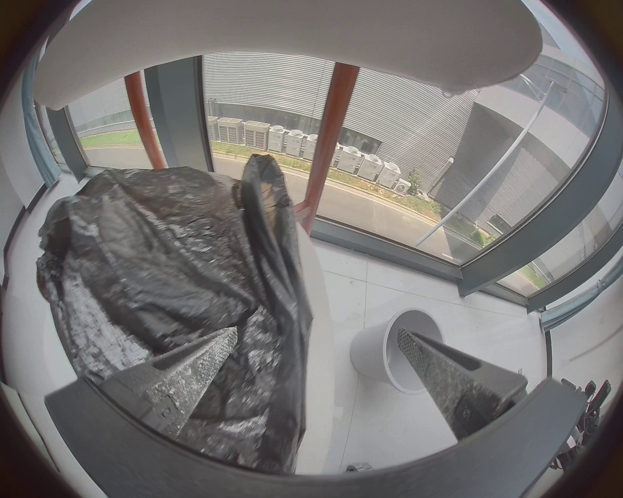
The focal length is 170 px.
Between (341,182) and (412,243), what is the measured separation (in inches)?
18.40

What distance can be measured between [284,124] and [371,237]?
58.3 cm

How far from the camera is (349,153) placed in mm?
478

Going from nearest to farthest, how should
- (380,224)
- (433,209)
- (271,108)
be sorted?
(271,108), (433,209), (380,224)

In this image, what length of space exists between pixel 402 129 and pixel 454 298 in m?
0.905

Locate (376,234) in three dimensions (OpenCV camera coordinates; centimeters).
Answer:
(30.7, -6.7, 75.6)

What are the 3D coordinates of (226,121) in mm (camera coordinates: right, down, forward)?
(-279, -428, 441)

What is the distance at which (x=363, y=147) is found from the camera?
17.84 inches

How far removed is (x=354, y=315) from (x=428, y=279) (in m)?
0.497

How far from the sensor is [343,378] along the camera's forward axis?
47.8 centimetres

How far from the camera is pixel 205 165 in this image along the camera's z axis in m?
0.606

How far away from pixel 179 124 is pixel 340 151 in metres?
0.621

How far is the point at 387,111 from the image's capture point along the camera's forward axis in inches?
13.98

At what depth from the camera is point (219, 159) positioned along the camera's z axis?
574 millimetres

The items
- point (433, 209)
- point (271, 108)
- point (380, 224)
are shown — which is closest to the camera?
point (271, 108)

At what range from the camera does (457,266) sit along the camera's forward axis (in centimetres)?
74.6

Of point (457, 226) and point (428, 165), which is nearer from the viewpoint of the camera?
point (428, 165)

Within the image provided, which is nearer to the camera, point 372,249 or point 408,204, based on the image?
point 408,204

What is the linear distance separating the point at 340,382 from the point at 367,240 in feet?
1.914

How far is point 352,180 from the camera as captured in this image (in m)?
0.555

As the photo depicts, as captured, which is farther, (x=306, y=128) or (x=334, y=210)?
(x=334, y=210)

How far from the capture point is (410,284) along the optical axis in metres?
0.732

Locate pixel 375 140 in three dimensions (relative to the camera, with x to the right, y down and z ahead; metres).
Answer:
(0.194, -0.323, 0.429)
